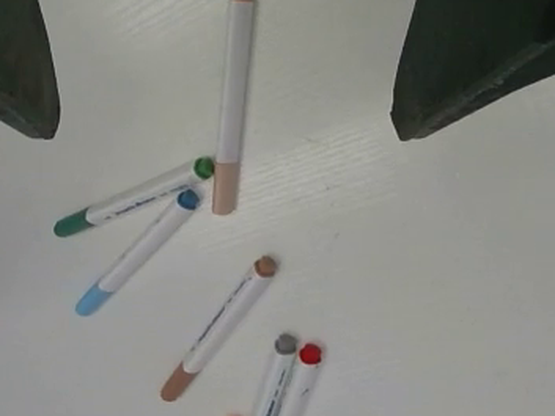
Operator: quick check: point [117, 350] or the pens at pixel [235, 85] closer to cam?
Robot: The pens at pixel [235, 85].
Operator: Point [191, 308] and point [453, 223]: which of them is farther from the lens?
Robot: Point [191, 308].
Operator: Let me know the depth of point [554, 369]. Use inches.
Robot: ~12.3 inches.
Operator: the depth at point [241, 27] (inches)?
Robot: ~12.7 inches.
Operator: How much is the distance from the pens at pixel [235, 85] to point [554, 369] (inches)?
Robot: ~8.3 inches.
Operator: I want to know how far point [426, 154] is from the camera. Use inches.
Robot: ~12.1 inches.
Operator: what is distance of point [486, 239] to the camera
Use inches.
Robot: ~12.1 inches.
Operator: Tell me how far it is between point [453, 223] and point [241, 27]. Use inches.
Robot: ~5.8 inches.
